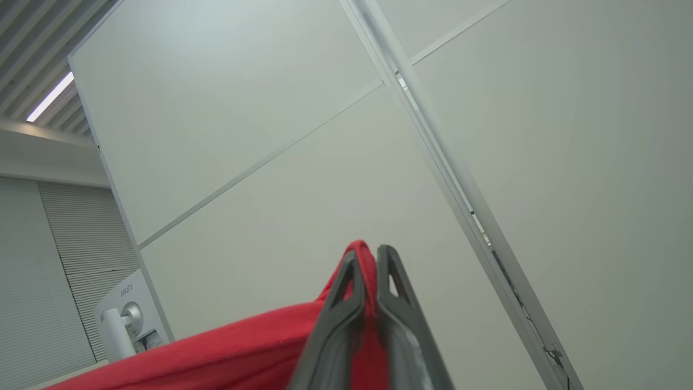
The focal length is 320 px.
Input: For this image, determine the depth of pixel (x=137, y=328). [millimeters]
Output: 1223
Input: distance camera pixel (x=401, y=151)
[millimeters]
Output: 779
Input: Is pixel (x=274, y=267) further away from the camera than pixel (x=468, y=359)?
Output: yes
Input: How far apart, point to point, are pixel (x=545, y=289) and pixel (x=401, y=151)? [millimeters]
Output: 443
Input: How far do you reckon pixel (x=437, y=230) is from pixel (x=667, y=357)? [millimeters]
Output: 522
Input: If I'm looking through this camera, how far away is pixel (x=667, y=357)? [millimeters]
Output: 549
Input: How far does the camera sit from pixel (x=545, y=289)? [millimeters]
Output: 645
